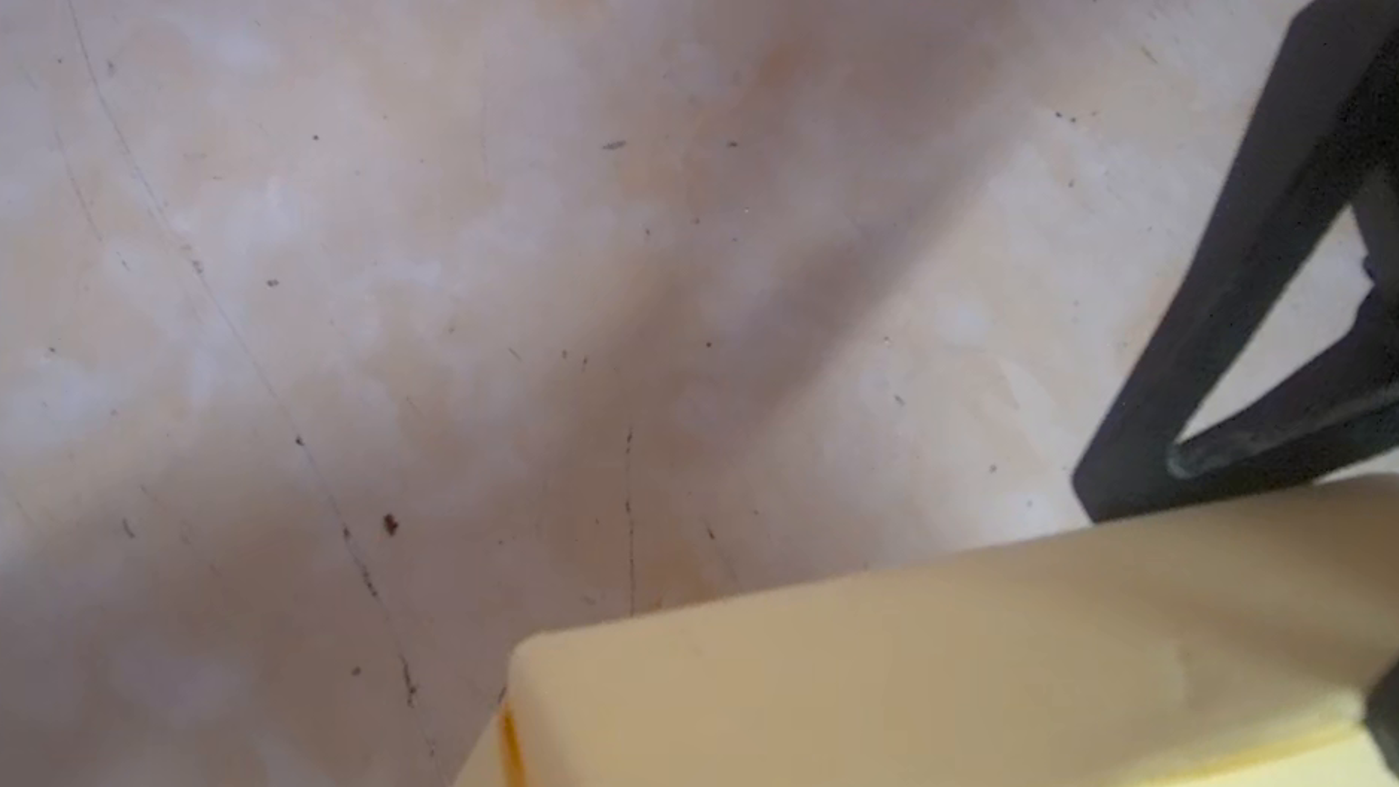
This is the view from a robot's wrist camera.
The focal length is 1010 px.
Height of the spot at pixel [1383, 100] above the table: 13 centimeters
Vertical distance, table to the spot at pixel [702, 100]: 0 centimeters
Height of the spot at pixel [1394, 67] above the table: 13 centimeters
